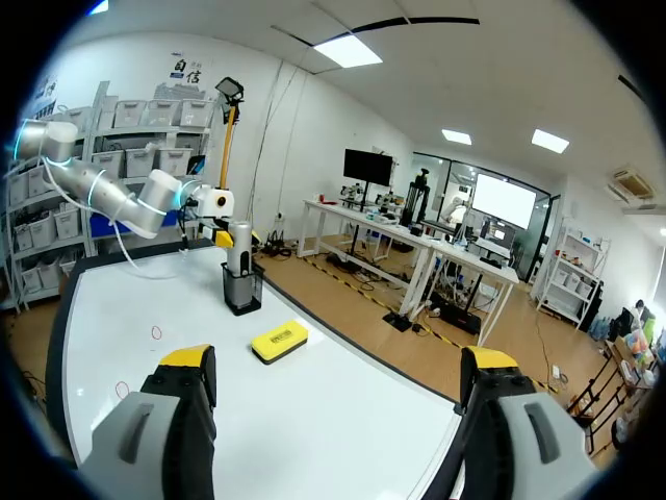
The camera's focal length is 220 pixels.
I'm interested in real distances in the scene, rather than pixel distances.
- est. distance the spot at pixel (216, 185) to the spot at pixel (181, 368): 2.59 metres
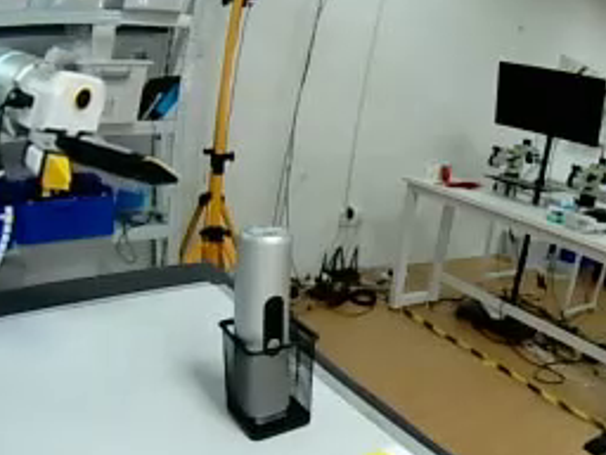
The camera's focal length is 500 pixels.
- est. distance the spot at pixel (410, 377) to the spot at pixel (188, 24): 1.73 metres
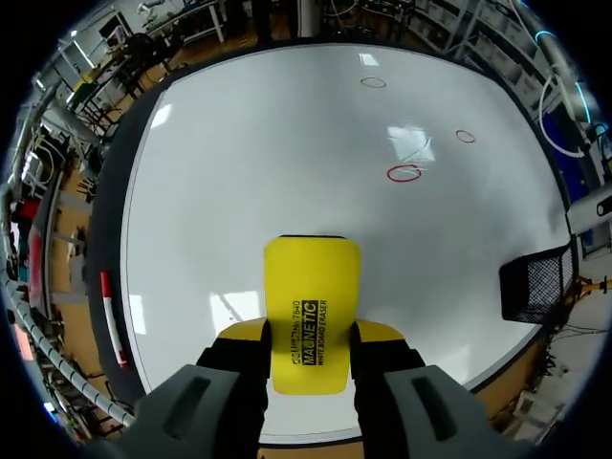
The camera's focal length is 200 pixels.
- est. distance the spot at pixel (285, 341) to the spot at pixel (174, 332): 0.15 metres
